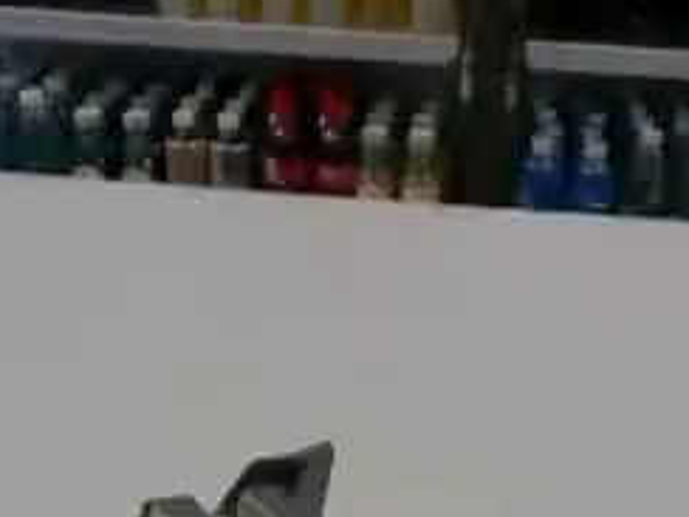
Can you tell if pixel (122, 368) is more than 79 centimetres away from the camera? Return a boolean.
false
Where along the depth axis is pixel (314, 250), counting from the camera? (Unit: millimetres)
~577 millimetres
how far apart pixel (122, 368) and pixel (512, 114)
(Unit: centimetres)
~90.8 centimetres
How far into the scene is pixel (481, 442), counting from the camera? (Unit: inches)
~16.0 inches
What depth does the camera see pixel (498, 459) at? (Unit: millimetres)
~397 millimetres
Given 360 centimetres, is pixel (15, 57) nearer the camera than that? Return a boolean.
true
